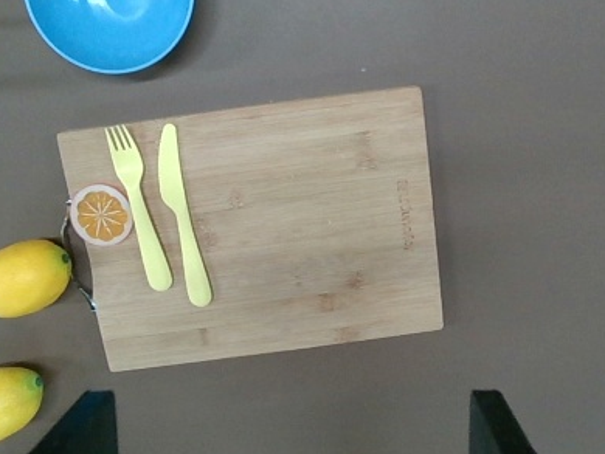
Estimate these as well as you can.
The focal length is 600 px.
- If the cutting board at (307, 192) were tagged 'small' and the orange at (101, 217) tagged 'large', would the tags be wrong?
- yes
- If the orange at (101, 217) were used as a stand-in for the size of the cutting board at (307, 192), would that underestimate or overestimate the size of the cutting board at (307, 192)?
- underestimate
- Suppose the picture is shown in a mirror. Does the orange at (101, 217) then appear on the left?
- no
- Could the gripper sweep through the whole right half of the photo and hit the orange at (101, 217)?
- no
